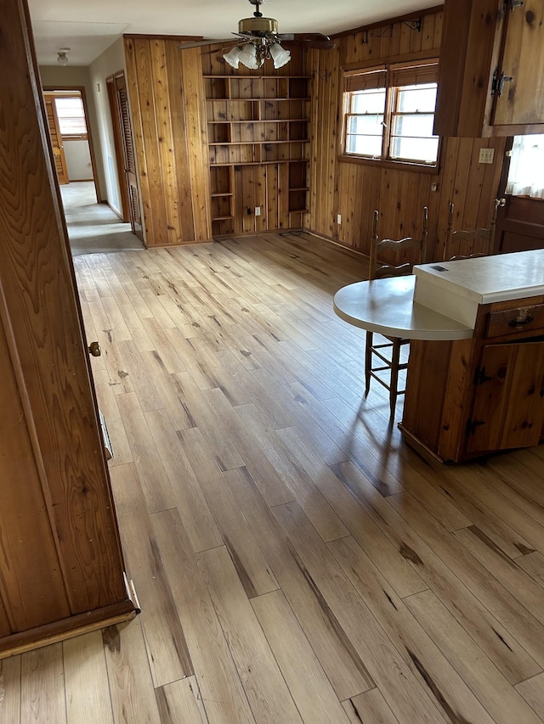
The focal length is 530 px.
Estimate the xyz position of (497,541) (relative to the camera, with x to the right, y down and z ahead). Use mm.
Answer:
(901, 719, 2131)

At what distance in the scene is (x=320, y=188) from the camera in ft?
23.4

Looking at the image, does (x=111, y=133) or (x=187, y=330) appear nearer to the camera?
(x=187, y=330)

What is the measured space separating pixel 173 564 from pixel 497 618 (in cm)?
117

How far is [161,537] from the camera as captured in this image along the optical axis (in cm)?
218

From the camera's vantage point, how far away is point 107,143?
340 inches

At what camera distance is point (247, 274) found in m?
5.78

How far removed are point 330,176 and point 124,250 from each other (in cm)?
278

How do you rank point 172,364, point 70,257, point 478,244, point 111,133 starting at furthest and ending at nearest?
1. point 111,133
2. point 478,244
3. point 172,364
4. point 70,257

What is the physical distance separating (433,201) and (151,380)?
10.6ft

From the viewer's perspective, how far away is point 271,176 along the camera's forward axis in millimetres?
7301

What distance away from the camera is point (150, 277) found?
5.66 m

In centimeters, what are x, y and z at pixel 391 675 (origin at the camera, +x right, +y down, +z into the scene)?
(37, 96, 163)

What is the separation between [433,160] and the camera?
16.3 feet

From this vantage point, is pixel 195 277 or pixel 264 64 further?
pixel 264 64

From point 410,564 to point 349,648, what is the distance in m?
0.45

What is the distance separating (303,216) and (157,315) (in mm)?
3807

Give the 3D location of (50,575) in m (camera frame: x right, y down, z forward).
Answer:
(-0.70, 0.67, 1.68)

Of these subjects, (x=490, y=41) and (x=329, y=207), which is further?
(x=329, y=207)

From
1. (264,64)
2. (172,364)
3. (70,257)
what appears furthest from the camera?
(264,64)

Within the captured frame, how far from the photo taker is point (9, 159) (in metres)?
1.25

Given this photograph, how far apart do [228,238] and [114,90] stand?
2478 mm

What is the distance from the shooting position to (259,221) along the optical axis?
24.6 feet
